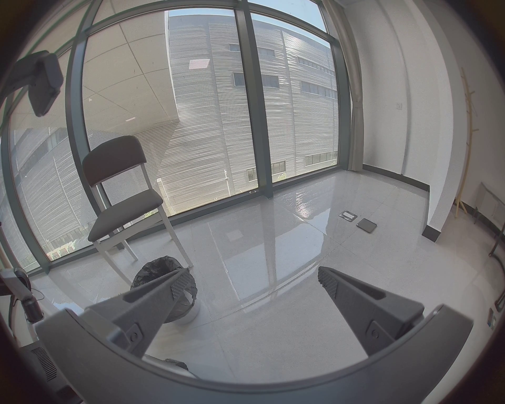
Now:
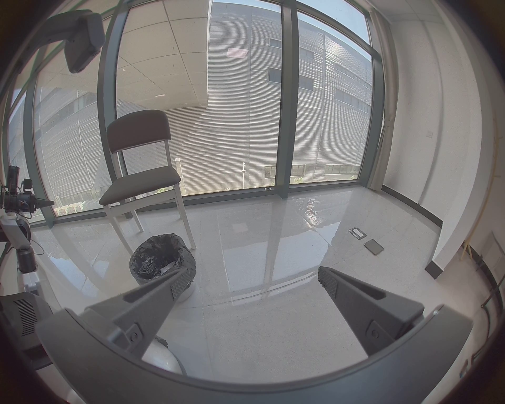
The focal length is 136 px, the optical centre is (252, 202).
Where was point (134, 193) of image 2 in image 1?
[121, 223]
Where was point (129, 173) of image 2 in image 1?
[112, 203]
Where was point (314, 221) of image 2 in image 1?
[304, 214]
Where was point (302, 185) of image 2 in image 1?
[286, 181]
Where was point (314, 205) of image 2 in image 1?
[301, 198]
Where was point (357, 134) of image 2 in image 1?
[329, 121]
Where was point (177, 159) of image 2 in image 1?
[158, 180]
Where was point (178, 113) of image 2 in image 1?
[151, 134]
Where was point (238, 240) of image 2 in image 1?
[234, 248]
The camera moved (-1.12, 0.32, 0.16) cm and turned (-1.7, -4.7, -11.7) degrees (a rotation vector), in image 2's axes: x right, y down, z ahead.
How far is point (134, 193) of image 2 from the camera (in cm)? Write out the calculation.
Same point in image 1: (121, 223)
Lens distortion: too large to triangulate
Depth ≈ 44.5 cm
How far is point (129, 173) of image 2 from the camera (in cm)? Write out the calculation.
Same point in image 1: (112, 203)
Lens distortion: too large to triangulate
Depth ≈ 93.8 cm
